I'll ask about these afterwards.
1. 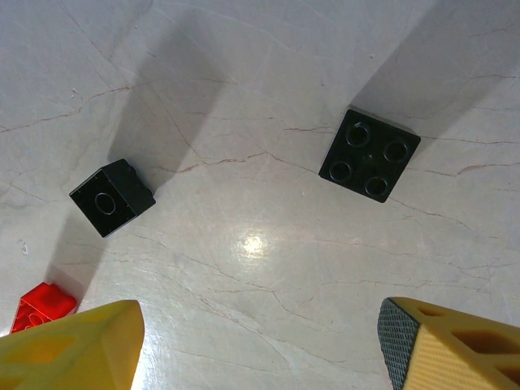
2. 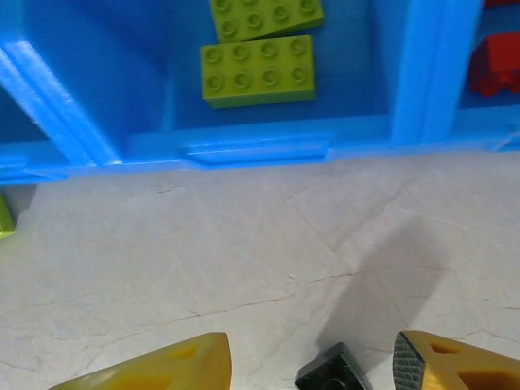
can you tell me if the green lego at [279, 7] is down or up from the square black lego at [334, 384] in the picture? up
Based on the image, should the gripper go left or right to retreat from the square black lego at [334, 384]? left
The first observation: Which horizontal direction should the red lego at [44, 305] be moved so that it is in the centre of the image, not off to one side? right
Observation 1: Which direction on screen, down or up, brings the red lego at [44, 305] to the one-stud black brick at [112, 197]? up
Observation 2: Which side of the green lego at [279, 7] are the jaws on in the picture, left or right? right
